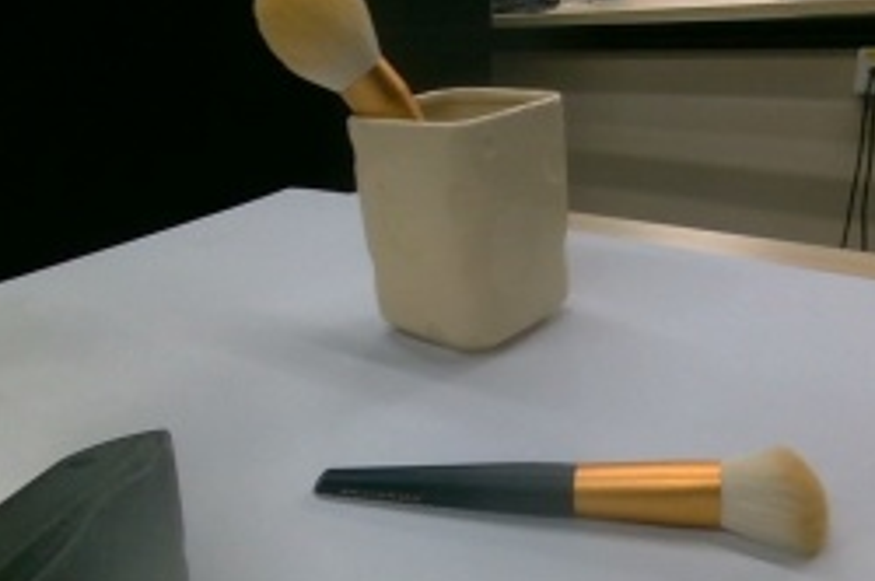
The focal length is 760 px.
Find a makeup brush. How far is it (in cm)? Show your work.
Position in the image: (316, 26)
Edge pixels: (298, 74), (372, 36)
Span in the image = √((372 − 298)² + (74 − 36)²) = 83 px
Real span ≈ 3.6 cm
Depth = focal length × real span ÷ span in the image = 760 × 3.6 ÷ 83 = 33.0 cm
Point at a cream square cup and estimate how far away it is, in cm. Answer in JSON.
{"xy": [460, 169], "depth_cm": 31.8}
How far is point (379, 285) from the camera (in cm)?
38.4
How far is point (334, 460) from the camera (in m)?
0.301
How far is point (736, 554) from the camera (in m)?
0.234
